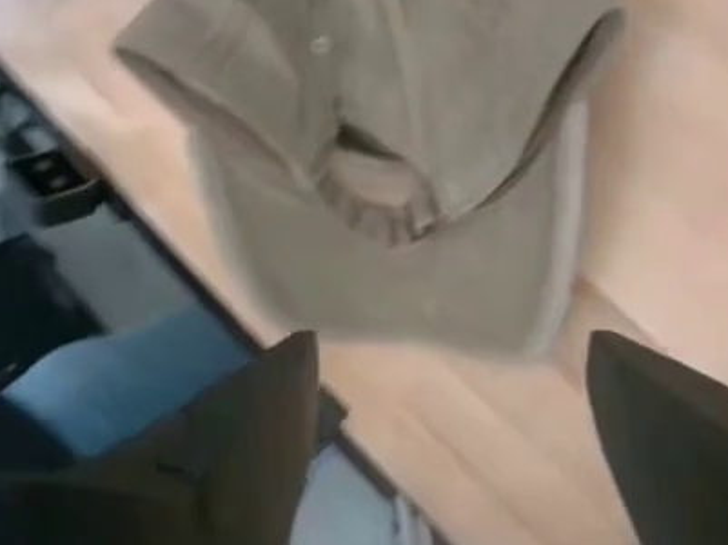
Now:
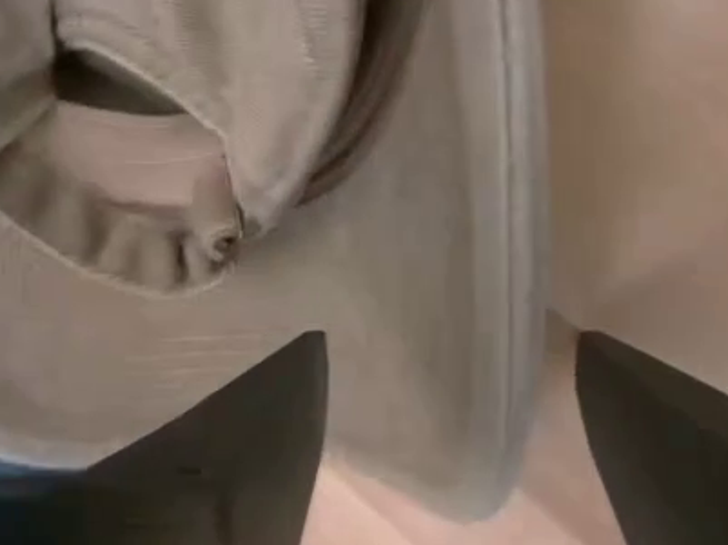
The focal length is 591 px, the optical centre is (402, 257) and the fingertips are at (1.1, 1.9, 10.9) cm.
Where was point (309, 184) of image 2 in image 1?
[478, 205]
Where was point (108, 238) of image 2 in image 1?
[361, 218]
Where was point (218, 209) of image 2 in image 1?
[427, 211]
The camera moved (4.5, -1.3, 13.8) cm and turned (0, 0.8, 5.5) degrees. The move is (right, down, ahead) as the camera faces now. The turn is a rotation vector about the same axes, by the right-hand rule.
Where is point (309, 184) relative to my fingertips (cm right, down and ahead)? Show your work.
Match in image 1: (478, 205)
Lens distortion: small
Corrected for the turn = (478, 205) rotated by (0, -0.8, -5.5) degrees = (464, 198)
Parallax in x = 464 - 309 = 155 px
Pixels from centre = 464 - 402 = 62 px
Depth = (focal length × move right - pixels from centre × move ahead) / parallax = (591 × 4.5 - 62 × 13.8) / 155 = (2659.5 - 855.6) / 155 = 1803.9 / 155 = 11.6 cm
Right of the camera = (x - centre x) × depth / focal length = (309 - 402) × 11.6 / 591 = -1.8 cm
Down from the camera = (y - centre y) × depth / focal length = (184 - 257) × 11.6 / 591 = -1.4 cm
Offset = (right, down, depth) - fingertips = (-1.8, -1.4, 11.6) - (1.1, 1.9, 10.9) = (-2.9, -3.3, 0.7) cm
Between the fingers? no
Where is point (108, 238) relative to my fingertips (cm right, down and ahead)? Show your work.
Match in image 1: (361, 218)
Lens distortion: small
Corrected for the turn = (361, 218) rotated by (0, -0.8, -5.5) degrees = (349, 222)
Parallax in x = 349 - 108 = 241 px
Pixels from centre = 349 - 402 = -53 px
Depth = (focal length × move right - pixels from centre × move ahead) / parallax = (591 × 4.5 - (-53) × 13.8) / 241 = (2659.5 - (-731.4)) / 241 = 3390.9 / 241 = 14.1 cm
Right of the camera = (x - centre x) × depth / focal length = (108 - 402) × 14.1 / 591 = -7.0 cm
Down from the camera = (y - centre y) × depth / focal length = (238 - 257) × 14.1 / 591 = -0.5 cm
Offset = (right, down, depth) - fingertips = (-7.0, -0.5, 14.1) - (1.1, 1.9, 10.9) = (-8.1, -2.4, 3.2) cm
Between the fingers? no
